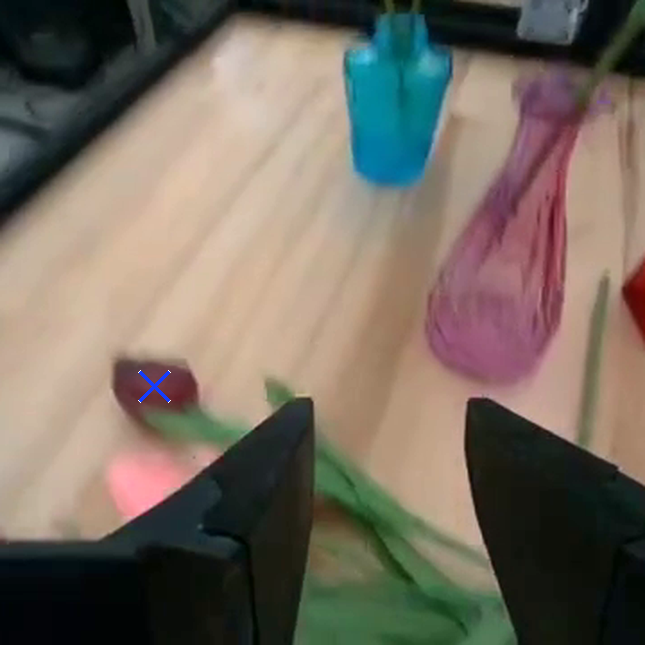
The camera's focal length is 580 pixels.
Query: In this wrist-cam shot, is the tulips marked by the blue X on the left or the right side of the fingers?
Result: Left
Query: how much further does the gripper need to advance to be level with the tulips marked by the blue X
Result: 0.152 meters
